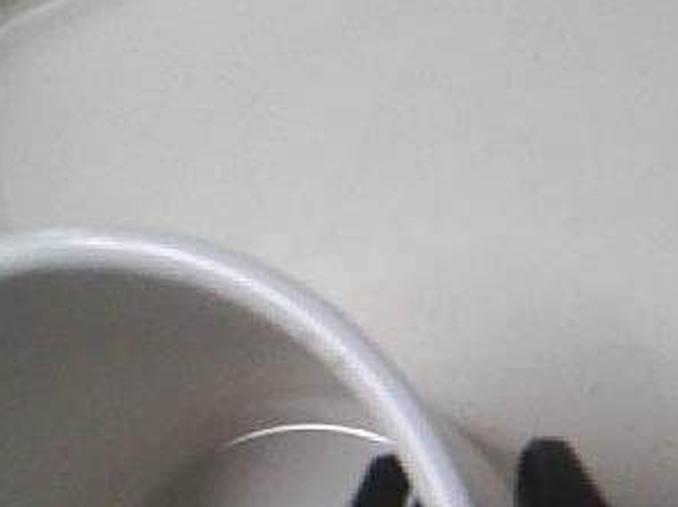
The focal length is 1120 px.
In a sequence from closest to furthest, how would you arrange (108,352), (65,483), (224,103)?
(108,352) → (65,483) → (224,103)

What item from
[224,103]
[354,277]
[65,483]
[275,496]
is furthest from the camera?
[224,103]

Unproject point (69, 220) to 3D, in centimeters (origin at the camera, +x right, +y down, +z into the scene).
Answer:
(-5.5, -0.7, 24.2)

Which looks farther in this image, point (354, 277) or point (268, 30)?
point (268, 30)

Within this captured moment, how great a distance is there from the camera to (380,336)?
20.8 cm

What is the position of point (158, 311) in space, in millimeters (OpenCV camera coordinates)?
(-20, 6, 129)

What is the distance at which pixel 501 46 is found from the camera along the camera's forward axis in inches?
8.53

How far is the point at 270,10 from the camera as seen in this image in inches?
9.40

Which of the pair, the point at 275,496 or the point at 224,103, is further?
the point at 224,103

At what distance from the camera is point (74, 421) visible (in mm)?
155

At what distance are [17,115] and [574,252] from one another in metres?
0.13

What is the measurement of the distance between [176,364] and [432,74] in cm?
9.4

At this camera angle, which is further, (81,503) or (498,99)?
(498,99)

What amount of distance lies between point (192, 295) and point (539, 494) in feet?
0.14

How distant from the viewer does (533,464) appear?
4.20 inches

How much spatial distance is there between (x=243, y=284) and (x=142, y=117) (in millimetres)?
139

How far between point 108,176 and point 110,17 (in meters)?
0.04

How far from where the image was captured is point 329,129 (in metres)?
0.23

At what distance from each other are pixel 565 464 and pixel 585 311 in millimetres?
92

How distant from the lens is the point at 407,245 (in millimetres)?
212

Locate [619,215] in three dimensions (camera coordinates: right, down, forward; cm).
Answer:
(5.0, -0.7, 19.8)

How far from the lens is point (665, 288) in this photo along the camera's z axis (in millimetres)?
191

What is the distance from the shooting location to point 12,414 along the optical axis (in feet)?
0.48
